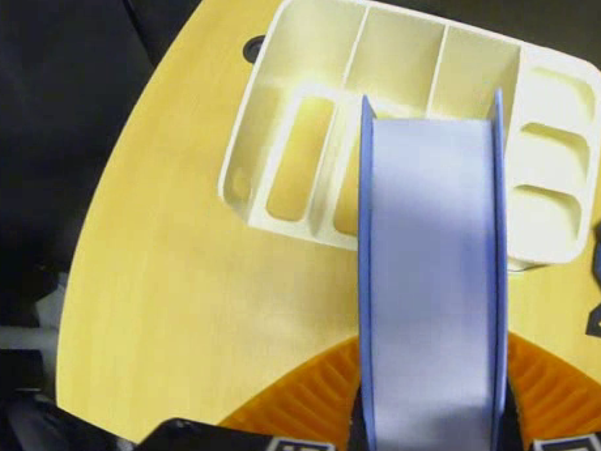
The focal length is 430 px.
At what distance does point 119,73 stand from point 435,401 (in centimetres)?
95.0

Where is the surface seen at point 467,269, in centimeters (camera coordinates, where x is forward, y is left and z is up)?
(10.5, -4.4, -1.4)

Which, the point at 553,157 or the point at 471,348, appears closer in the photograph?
the point at 471,348

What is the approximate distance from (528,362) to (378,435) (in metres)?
0.052

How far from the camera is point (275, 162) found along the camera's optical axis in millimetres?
480

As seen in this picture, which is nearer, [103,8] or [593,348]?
[593,348]

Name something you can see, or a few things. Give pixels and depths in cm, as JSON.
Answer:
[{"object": "table", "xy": [166, 301], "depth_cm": 47.8}, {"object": "book", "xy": [433, 314], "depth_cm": 10.6}, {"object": "cream bookshelf", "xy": [393, 56], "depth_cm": 37.9}]

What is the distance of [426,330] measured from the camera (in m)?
0.106

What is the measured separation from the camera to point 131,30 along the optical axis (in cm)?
75.8

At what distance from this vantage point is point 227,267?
48.2 cm

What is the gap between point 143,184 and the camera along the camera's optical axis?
19.99 inches

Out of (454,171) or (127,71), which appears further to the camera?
(127,71)

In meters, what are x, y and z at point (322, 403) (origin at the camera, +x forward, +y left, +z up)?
(0.105, -0.002, -0.054)

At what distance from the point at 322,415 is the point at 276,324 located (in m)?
0.372

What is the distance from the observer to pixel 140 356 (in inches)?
18.31

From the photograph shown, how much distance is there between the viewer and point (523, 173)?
330 millimetres

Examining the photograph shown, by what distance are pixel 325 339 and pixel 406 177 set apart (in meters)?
0.377

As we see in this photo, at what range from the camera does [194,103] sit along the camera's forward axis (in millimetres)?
526
